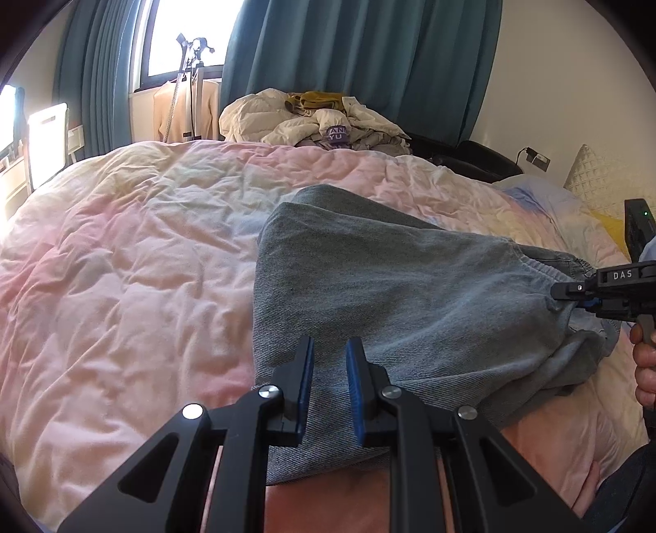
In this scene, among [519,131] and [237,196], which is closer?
[237,196]

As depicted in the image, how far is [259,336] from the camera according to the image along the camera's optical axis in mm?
146

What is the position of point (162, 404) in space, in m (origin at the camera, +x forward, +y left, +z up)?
(0.122, 0.106, -0.081)

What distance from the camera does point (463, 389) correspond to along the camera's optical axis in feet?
0.358

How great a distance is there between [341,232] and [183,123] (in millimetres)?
1329

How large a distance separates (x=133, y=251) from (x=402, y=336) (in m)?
0.283

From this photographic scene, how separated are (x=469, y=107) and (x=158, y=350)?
214.3cm

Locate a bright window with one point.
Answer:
(178,28)

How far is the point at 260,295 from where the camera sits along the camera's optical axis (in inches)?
6.44

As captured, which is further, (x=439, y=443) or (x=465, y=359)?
(x=465, y=359)

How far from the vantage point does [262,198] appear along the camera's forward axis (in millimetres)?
356

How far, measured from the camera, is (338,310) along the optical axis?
16.4 centimetres

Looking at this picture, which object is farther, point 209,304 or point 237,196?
point 237,196

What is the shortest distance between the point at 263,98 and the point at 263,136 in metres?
0.300

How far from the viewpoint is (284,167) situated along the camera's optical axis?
1.433 feet

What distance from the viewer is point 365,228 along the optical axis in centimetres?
22.3

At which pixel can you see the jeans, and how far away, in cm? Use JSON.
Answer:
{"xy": [393, 303], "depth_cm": 17.8}

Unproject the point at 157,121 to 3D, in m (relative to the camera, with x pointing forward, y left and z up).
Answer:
(0.991, 0.989, 0.924)

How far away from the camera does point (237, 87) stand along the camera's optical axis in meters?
1.040
